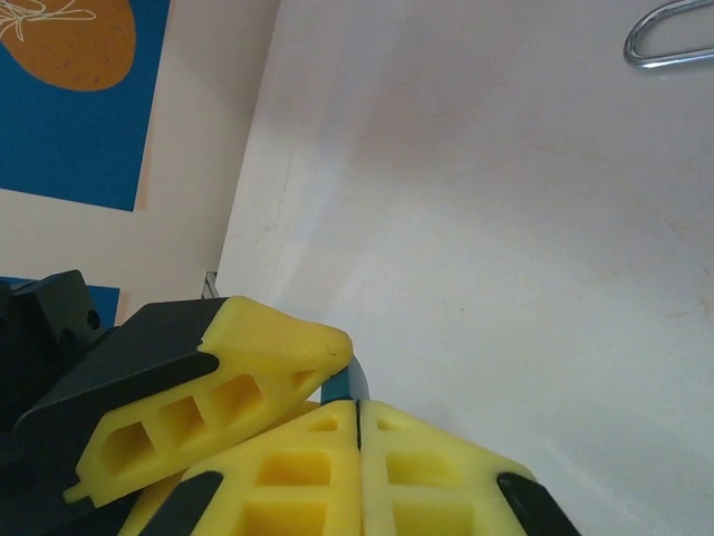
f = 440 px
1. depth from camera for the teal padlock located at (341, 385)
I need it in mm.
~104 millimetres
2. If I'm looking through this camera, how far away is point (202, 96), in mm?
~620 millimetres
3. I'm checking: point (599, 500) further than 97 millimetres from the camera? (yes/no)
yes
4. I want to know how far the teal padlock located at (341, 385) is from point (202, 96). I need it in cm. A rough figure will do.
~62 centimetres
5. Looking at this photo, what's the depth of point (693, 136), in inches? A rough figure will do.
~6 inches
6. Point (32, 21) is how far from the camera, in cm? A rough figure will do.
~52 centimetres
